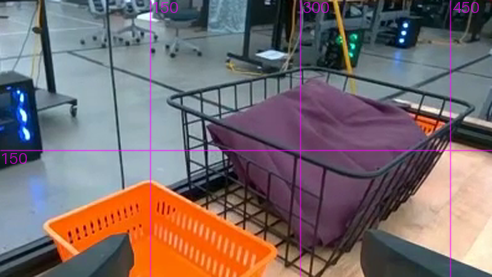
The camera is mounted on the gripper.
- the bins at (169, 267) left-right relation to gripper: left
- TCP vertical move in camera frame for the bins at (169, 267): down
